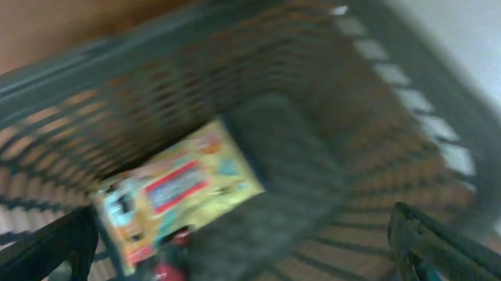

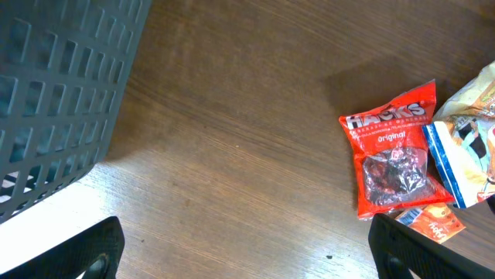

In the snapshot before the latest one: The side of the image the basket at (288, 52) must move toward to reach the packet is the left.
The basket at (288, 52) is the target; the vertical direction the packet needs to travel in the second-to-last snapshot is up.
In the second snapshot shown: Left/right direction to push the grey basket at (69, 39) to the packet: right.
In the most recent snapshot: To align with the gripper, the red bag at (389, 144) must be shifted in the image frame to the left.
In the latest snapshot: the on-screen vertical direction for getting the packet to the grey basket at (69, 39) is up
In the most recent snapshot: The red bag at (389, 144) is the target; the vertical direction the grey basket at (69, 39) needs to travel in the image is down.
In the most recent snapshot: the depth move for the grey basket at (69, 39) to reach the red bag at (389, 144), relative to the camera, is farther
